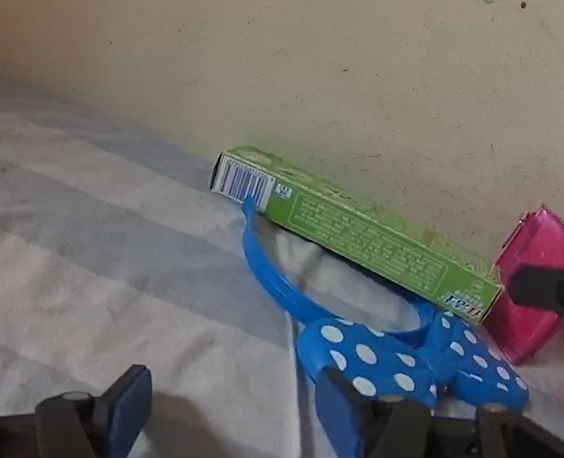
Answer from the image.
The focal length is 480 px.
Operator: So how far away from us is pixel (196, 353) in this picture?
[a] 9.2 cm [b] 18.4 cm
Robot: b
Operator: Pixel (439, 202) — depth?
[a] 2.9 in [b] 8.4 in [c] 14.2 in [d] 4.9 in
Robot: c
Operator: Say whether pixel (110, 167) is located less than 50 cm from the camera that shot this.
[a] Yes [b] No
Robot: a
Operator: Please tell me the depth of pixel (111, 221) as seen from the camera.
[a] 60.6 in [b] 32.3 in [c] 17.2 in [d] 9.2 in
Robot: d
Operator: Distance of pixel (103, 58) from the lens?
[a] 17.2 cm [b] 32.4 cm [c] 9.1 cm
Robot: b
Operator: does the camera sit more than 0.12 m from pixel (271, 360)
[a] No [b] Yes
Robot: b
